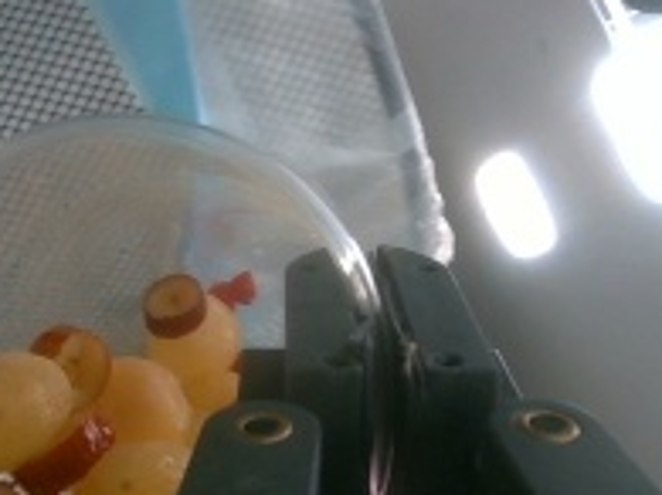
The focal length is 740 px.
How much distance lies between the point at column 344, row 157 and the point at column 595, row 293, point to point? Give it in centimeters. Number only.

311.7

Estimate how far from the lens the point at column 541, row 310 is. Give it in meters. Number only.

3.287

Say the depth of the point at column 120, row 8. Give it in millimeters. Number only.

178

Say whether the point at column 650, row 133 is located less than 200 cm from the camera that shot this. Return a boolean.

false

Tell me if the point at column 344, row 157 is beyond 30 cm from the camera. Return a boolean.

false

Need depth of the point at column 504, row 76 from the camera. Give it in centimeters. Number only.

306.2

